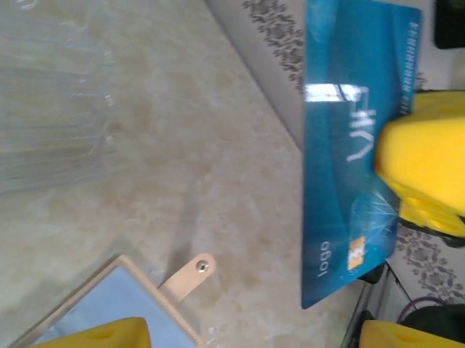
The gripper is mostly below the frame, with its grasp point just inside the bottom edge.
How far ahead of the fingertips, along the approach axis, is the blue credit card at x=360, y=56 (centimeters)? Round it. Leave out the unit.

3

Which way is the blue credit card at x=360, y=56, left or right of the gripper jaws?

right

